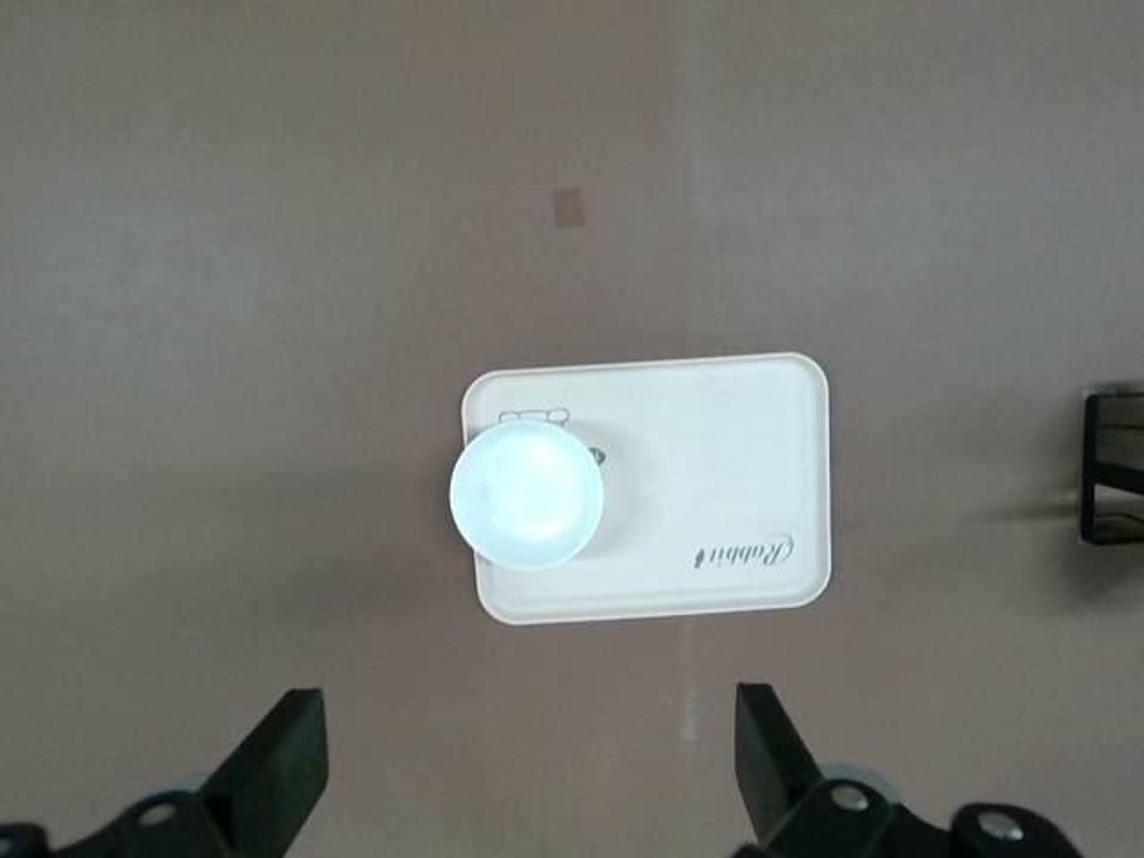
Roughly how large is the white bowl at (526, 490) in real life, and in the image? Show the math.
Actual span ≈ 12.0 cm
Opposite edges: (451, 495), (603, 495)
Span in pixels = 603 - 451 = 152 px
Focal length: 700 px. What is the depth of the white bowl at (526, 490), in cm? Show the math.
Distance from the camera = focal length · actual span / span in pixels = 700 · 12.0 / 152 = 55.3 cm
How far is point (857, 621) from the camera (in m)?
0.613
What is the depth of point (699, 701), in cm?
62.3
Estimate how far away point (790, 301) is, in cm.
57.6
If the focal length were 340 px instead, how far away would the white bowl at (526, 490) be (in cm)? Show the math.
Distance from the camera = focal length · actual span / span in pixels = 340 · 12.0 / 152 = 26.8 cm
